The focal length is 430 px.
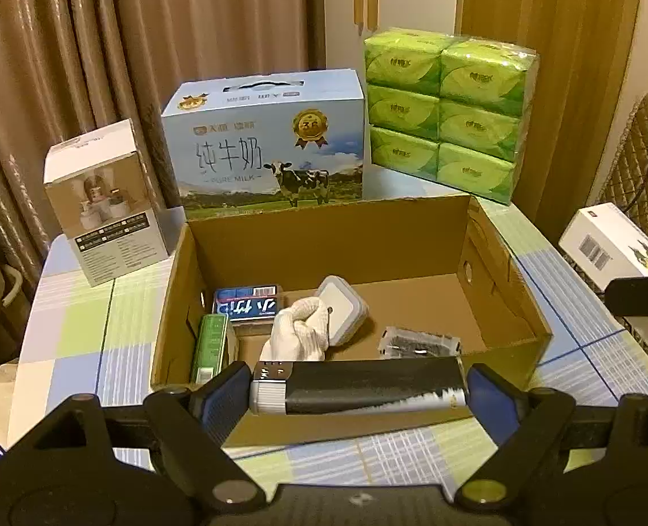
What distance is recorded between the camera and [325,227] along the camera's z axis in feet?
1.57

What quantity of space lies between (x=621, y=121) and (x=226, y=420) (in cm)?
108.3

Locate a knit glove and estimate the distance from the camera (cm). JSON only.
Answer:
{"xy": [300, 328], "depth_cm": 42.2}

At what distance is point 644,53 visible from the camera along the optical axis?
0.67 meters

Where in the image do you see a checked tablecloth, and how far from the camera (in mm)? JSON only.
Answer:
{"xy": [85, 325], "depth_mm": 513}

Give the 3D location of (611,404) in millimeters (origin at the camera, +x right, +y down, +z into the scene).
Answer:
(324, 162, 385)

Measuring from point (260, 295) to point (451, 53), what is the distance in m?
0.43

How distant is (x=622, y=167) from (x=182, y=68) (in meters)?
1.31

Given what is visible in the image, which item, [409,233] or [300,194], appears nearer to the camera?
[409,233]

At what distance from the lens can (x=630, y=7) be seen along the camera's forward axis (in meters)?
0.63

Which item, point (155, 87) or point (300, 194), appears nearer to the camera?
point (300, 194)

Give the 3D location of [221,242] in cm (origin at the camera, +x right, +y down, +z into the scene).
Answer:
(-11.7, -2.4, 47.8)

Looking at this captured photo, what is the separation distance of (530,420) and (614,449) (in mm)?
21

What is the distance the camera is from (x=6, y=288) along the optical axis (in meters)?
1.34

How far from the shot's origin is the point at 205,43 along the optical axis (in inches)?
46.84

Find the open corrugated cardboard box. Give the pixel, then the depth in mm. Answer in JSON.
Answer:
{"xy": [508, 268], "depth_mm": 387}

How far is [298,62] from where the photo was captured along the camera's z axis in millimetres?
1351

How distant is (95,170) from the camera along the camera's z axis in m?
0.47

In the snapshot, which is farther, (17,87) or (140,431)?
(17,87)

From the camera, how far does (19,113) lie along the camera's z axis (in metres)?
1.12

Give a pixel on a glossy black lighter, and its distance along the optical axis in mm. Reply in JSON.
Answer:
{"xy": [360, 392], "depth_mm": 142}
